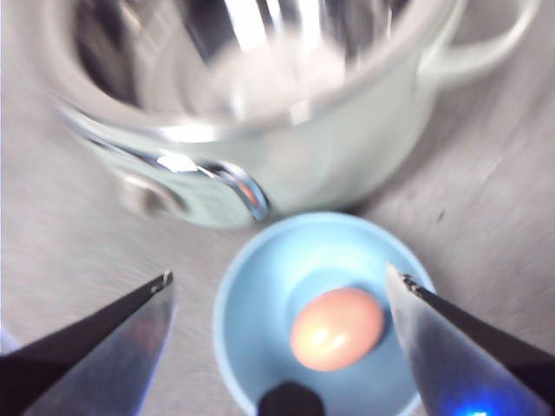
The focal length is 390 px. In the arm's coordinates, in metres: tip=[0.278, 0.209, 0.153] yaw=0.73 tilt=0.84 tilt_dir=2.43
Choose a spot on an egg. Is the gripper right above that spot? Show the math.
Egg: at (338, 328)
Where the gripper would land: (306, 330)
Error right in the image ≈ 0.018 m
Error up in the image ≈ 0.001 m
Image right, in the arm's axes = (cos(yaw), sin(yaw)) = (cos(0.73), sin(0.73)) = (0.745, 0.667)
Image up, in the arm's axes = (-sin(yaw), cos(yaw)) = (-0.667, 0.745)
Move = error right * image right + error up * image up = 0.018 * (0.745, 0.667) + 0.001 * (-0.667, 0.745) = (0.013, 0.013) m
Goal = tip + move = (0.278, 0.209) + (0.013, 0.013) = (0.291, 0.222) m
Distance to move = sqrt(0.013^2 + 0.013^2) = 0.018 m
Lined up (within 0.02 m)? 0.018 < 0.02, so yes
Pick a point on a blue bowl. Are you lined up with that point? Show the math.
Blue bowl: at (252, 286)
Where the gripper would land: (306, 330)
Error right in the image ≈ -0.033 m
Error up in the image ≈ 0.027 m
Image right, in the arm's axes = (cos(yaw), sin(yaw)) = (cos(0.73), sin(0.73)) = (0.745, 0.667)
Image up, in the arm's axes = (-sin(yaw), cos(yaw)) = (-0.667, 0.745)
Move = error right * image right + error up * image up = -0.033 * (0.745, 0.667) + 0.027 * (-0.667, 0.745) = (-0.043, -0.002) m
Goal = tip + move = (0.278, 0.209) + (-0.043, -0.002) = (0.235, 0.207) m
Distance to move = sqrt((-0.043)^2 + (-0.002)^2) = 0.043 m
Lined up (within 0.02 m)? 0.043 >= 0.02, so no
